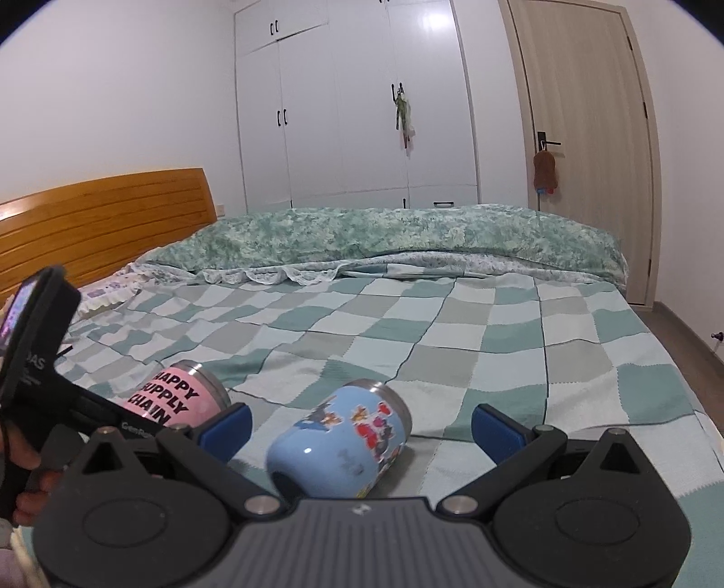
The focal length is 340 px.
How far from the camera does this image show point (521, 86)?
144.6 cm

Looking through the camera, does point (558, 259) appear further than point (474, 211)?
No

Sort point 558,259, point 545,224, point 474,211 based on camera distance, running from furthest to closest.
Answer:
1. point 474,211
2. point 545,224
3. point 558,259

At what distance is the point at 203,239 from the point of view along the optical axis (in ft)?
4.312

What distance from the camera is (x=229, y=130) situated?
83.85 inches

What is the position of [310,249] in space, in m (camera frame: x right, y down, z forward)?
(-0.172, -0.246, 1.052)

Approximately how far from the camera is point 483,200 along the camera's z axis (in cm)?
182.7

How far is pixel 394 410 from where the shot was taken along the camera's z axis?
276 millimetres

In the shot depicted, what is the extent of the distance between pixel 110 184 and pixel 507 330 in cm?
192.1

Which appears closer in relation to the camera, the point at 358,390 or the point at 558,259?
the point at 358,390

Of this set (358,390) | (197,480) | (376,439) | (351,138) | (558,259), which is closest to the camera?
(197,480)

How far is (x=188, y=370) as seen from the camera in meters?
0.265

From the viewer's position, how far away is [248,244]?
1192 mm

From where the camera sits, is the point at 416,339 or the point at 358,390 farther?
the point at 416,339

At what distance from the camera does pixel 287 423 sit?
366 mm

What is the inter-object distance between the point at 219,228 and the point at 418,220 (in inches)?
34.01

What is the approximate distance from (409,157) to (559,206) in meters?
0.969

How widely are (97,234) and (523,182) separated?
2346 millimetres

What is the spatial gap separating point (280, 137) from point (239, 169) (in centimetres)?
44.2

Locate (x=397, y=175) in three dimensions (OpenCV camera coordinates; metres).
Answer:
(0.208, -0.948, 1.960)

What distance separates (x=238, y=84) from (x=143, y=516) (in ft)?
9.729

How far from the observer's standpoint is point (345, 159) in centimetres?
203.0

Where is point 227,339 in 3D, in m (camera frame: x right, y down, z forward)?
(-0.258, 0.026, 0.605)
